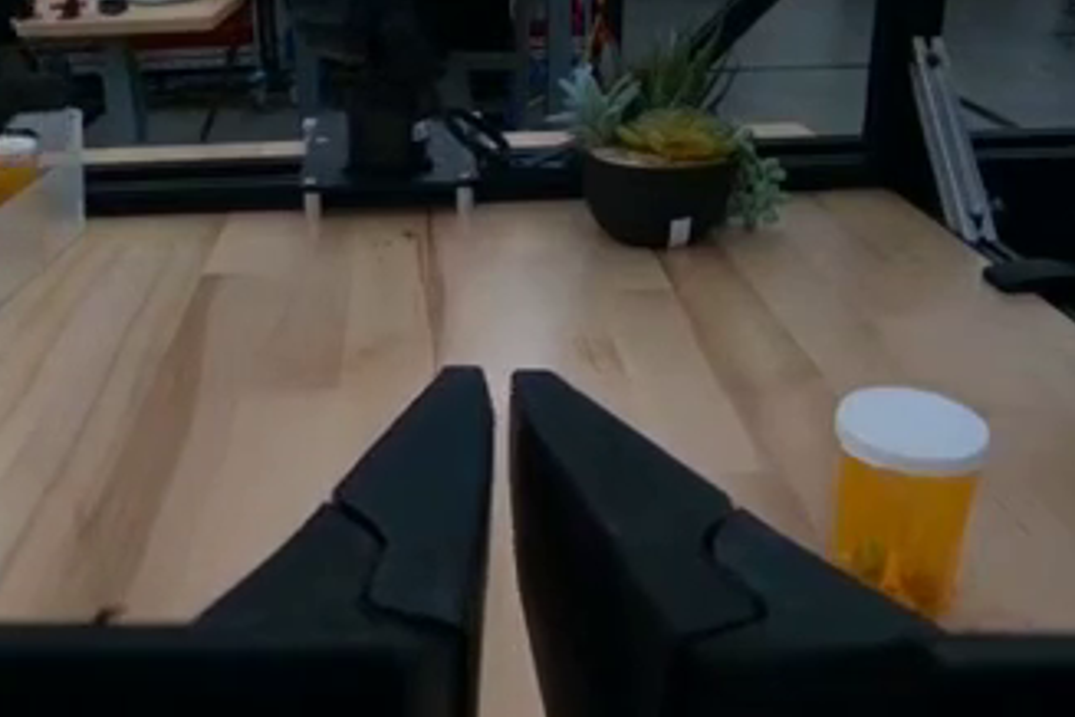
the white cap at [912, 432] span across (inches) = 2
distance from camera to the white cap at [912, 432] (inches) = 13
